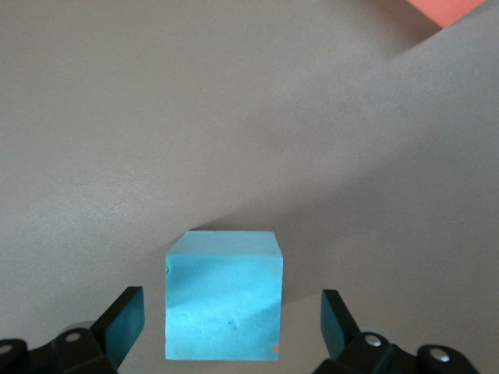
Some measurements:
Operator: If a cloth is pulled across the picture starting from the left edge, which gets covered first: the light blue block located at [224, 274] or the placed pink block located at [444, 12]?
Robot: the light blue block
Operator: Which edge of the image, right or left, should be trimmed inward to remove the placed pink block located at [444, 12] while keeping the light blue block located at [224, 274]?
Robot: right
